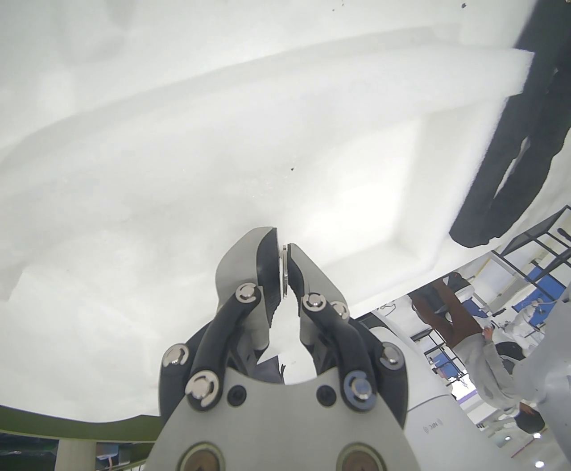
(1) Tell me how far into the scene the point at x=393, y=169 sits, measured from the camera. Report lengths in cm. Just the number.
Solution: 14.1
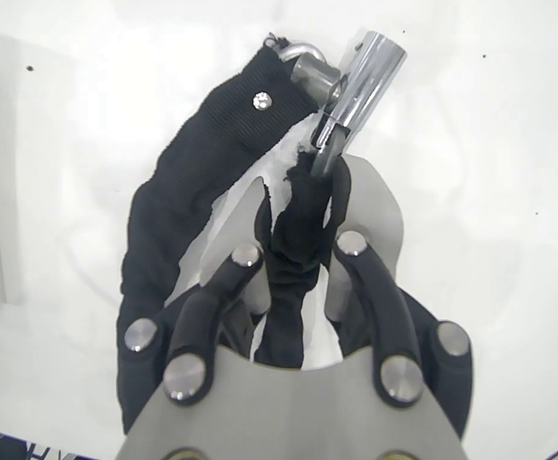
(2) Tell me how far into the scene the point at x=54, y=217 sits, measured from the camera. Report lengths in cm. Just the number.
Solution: 15.1
